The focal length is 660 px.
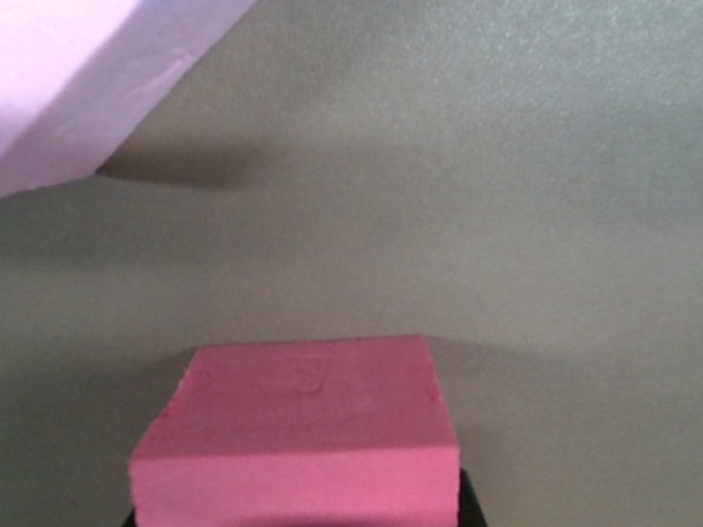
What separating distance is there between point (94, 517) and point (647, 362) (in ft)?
0.520

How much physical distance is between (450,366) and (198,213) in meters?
0.077

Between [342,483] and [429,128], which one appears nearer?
[342,483]

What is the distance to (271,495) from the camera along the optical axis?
0.117 meters

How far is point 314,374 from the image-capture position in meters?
0.150

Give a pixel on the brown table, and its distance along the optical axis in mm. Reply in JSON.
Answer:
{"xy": [623, 186], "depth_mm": 165}

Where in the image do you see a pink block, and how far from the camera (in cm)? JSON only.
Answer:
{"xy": [4, 5], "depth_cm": 10.0}

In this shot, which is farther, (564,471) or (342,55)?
(564,471)

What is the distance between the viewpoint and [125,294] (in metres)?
0.169

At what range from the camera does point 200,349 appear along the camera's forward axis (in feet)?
0.562

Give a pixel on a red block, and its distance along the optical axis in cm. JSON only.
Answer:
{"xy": [298, 449], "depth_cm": 11.6}

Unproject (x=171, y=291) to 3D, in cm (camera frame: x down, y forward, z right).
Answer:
(0.7, 16.9, -4.6)

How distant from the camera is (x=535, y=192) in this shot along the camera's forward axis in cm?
16.5

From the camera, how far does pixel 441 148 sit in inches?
6.38

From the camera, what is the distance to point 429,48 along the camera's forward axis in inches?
6.17

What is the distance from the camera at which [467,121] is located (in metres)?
0.161

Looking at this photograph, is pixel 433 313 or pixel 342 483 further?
pixel 433 313

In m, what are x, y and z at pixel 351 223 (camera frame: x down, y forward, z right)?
(-0.010, 0.166, 0.000)

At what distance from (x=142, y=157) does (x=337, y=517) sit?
3.81 inches

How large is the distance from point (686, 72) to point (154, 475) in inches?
5.91
